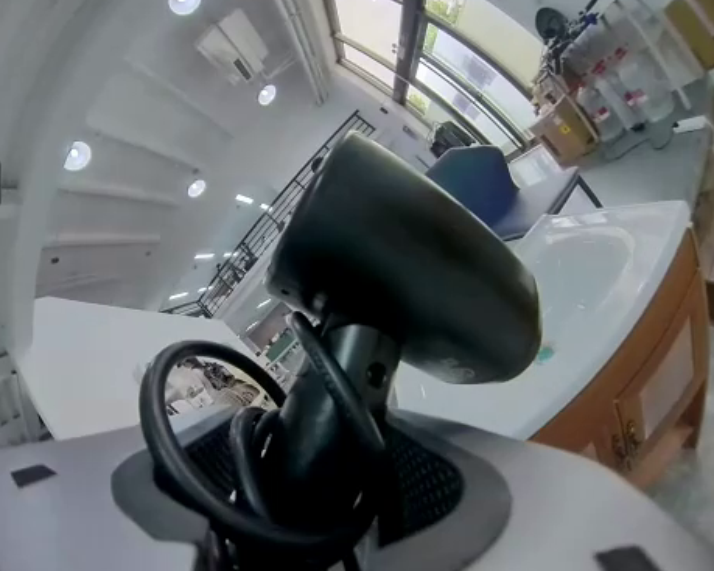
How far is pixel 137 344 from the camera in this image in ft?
8.47

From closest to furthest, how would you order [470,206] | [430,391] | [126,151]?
[430,391], [470,206], [126,151]

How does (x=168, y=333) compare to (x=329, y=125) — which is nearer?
(x=168, y=333)

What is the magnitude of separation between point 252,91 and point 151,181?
3359 mm

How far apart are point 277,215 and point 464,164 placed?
618.2 cm

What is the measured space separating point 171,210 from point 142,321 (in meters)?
3.88

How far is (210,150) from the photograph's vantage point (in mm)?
4876

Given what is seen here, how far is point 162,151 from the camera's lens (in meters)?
3.82

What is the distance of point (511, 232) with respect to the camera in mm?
872

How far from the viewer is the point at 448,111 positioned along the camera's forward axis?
12.226ft

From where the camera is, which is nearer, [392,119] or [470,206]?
[470,206]

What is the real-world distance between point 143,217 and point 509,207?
7410 mm

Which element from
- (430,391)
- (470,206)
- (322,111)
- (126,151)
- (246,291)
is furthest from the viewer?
(246,291)

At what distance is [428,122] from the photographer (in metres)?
4.52

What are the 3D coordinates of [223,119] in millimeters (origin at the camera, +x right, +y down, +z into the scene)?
(-3068, -4165, 4433)

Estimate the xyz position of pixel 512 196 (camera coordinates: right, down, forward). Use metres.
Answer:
(0.762, -0.423, 1.037)

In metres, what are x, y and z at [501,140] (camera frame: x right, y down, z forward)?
(2.550, -2.433, 3.479)

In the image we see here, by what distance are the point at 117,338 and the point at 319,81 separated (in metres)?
7.17

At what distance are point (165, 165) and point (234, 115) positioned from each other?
2118 mm

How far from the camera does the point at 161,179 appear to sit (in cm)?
429.2

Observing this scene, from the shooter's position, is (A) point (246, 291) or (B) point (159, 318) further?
(A) point (246, 291)

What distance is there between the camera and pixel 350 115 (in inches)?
224.27

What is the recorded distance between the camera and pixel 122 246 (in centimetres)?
444.1
